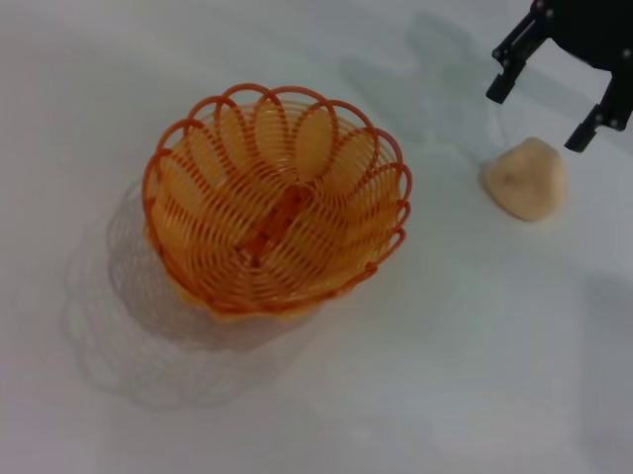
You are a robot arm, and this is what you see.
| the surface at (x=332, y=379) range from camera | 0.305m. |
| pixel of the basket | (x=277, y=202) |
